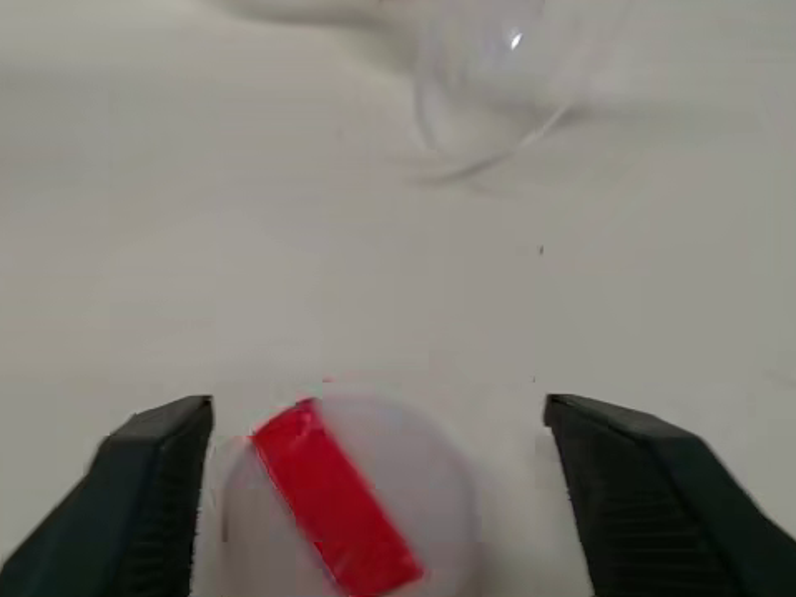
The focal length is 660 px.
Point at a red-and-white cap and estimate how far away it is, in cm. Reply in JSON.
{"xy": [348, 531], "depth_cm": 8.8}
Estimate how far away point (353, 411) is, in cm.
10.2
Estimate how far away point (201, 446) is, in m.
0.08
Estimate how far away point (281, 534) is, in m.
0.09
